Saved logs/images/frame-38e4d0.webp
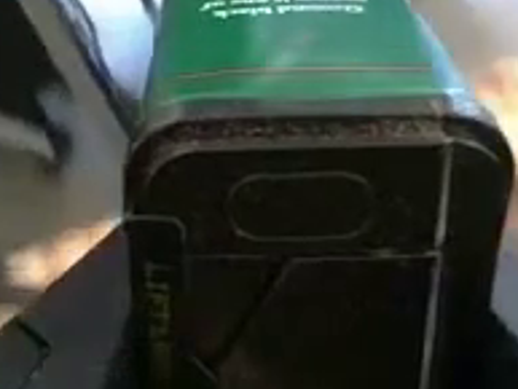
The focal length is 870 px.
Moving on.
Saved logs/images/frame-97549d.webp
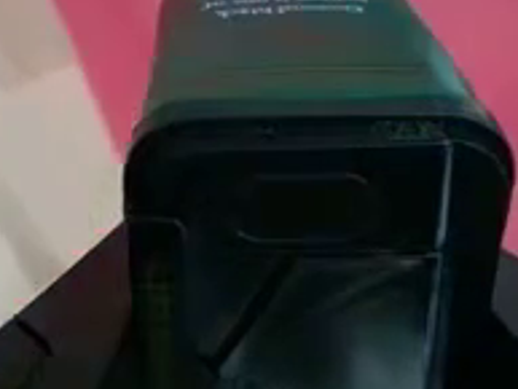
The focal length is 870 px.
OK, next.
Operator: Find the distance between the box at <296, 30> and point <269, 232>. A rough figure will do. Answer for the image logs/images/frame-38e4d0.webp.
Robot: Approximately 2 centimetres.
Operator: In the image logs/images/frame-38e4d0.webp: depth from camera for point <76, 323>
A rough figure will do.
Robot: It's 7 centimetres away.
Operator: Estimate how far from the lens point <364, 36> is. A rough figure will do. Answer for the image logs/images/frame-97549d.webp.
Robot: 8 centimetres, roughly.
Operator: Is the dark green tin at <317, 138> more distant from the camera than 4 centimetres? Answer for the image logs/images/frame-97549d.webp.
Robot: Yes
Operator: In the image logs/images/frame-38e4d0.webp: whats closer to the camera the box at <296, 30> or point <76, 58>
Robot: The closer one is the box at <296, 30>.
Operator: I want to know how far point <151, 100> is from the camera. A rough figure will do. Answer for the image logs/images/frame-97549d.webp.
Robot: I'd say 7 centimetres.
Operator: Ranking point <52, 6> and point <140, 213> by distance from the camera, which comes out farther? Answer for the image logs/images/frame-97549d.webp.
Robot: Point <52, 6> is more distant.
